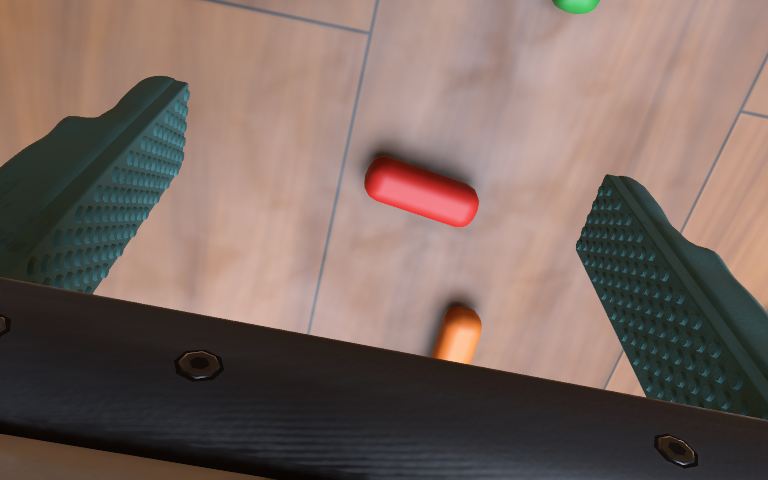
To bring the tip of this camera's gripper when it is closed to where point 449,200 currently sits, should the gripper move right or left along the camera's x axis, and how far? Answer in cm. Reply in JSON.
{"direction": "right", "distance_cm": 2.5}

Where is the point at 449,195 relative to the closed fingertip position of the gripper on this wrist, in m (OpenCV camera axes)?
(0.025, 0.000, 0.100)

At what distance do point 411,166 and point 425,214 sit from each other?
0.02 metres

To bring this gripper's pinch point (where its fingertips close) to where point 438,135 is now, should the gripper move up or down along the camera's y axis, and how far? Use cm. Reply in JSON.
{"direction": "up", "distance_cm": 2.5}

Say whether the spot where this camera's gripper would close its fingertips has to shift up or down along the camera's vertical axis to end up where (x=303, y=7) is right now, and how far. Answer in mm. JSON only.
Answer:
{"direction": "up", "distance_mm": 69}

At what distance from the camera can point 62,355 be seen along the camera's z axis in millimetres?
65

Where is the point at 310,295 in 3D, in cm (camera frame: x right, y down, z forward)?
(-3.5, 2.6, 32.5)

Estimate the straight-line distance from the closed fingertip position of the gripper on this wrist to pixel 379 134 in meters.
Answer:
0.11

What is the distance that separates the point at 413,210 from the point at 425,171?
1.7 cm

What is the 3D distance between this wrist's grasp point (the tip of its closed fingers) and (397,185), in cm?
9.5

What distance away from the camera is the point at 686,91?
0.29 m

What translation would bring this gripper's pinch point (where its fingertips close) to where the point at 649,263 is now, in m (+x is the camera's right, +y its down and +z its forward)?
(0.055, 0.024, -0.034)

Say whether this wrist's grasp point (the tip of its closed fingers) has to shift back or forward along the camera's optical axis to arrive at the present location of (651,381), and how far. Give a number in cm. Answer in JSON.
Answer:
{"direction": "back", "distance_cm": 4.6}

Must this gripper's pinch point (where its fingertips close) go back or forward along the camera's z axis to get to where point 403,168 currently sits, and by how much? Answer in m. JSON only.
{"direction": "forward", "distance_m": 0.097}

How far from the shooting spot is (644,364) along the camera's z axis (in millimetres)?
142

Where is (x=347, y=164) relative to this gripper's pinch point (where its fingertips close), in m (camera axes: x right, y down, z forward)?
(-0.018, -0.013, 0.108)

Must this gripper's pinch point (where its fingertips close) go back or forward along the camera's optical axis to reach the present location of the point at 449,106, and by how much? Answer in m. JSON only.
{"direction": "forward", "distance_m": 0.098}

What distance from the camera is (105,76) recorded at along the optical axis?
0.880 feet

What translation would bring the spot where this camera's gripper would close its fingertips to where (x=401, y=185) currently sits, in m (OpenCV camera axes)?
(0.005, -0.003, 0.095)

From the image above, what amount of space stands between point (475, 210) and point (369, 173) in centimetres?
4.7
